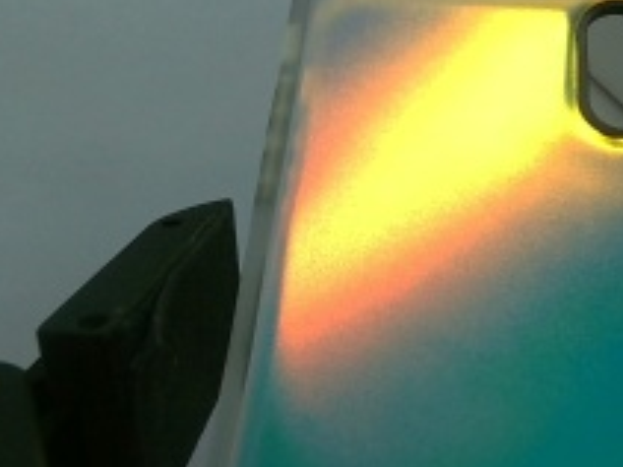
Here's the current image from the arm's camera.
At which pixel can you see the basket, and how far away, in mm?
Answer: I can't spot any basket.
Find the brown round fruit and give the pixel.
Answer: I can't spot any brown round fruit.
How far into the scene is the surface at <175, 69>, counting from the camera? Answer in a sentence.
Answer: Measured from the camera, the surface at <175, 69> is 259 mm away.
